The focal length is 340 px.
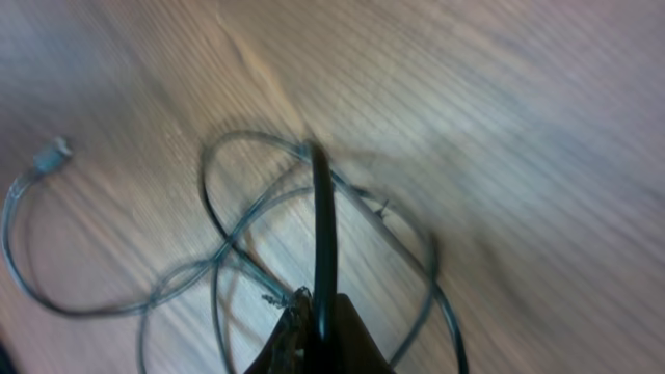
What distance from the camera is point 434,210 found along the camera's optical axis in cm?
19.9

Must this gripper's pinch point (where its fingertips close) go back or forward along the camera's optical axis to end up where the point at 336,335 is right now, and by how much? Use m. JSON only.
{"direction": "back", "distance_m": 0.025}

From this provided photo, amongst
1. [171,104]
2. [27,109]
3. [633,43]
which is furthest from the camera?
[27,109]

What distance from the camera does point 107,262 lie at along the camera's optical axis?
28.6 cm

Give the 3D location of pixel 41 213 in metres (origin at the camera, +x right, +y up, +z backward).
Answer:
(-0.271, -0.026, -0.313)

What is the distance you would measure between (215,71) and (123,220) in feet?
0.48

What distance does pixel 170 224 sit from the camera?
0.863 feet

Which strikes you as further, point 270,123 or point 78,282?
point 78,282

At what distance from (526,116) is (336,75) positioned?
11.3cm

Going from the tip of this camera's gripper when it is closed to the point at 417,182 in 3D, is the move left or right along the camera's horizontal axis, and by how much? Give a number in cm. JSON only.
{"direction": "right", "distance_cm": 5.2}

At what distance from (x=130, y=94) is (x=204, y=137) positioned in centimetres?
8.2

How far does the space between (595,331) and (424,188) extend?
115mm

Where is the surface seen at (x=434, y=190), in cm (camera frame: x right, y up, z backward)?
(6.2, -0.3, -19.9)

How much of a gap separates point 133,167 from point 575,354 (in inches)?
12.74

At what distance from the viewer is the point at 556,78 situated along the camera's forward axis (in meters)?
0.18

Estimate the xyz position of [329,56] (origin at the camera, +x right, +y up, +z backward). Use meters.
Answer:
(0.000, 0.083, -0.217)

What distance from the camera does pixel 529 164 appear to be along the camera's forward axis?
18.2 centimetres

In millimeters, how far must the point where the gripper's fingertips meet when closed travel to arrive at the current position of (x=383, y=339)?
136

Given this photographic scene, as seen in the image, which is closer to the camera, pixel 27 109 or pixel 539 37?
pixel 539 37

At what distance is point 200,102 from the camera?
0.25 m

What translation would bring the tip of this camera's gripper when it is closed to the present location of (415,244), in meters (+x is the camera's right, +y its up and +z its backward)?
(0.052, -0.001, -0.109)

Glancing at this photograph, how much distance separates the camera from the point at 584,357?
17.6 cm

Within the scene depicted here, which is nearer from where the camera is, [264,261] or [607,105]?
[607,105]

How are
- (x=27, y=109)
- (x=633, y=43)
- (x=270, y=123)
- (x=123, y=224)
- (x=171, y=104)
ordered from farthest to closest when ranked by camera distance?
(x=27, y=109) > (x=123, y=224) > (x=171, y=104) > (x=270, y=123) > (x=633, y=43)

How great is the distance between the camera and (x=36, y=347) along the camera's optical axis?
0.32m

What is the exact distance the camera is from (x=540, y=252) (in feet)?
0.60

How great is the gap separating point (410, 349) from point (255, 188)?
5.72 inches
